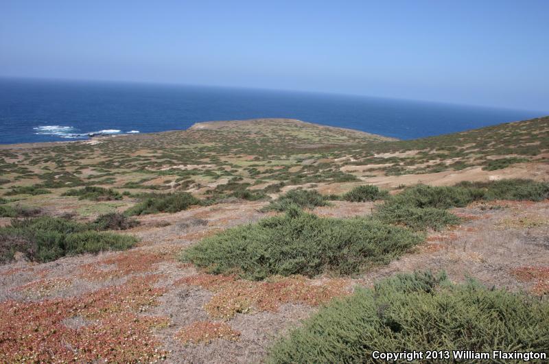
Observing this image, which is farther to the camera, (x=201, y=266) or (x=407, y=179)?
(x=407, y=179)

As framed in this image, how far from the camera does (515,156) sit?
82.3ft

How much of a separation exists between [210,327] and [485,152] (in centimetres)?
3250

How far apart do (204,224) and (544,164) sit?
21275 mm

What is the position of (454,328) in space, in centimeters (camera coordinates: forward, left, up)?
(347, -194, -158)

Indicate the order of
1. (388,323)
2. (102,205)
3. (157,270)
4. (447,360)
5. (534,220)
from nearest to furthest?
(447,360) → (388,323) → (157,270) → (534,220) → (102,205)

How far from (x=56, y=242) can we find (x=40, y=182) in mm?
28968

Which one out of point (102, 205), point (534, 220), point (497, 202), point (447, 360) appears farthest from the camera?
point (102, 205)

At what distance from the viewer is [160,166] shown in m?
42.6

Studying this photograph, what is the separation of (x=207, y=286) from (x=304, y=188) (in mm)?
17096

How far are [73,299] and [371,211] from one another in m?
10.0

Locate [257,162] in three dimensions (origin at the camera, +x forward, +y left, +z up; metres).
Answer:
(44.22, 2.40, 2.73)

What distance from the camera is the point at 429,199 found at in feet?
43.3

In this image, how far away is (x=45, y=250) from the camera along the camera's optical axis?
9.91 metres

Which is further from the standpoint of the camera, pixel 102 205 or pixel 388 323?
pixel 102 205

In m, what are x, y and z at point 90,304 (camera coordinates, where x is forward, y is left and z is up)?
(6.09, 3.47, -2.32)

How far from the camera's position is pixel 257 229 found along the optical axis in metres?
9.17

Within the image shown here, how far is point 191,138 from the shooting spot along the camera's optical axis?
2928 inches

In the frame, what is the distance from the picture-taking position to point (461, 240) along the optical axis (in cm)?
886

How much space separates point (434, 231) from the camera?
397 inches

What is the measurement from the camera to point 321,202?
15266 mm

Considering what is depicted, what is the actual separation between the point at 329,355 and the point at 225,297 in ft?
10.4

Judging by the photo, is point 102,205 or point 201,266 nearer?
point 201,266
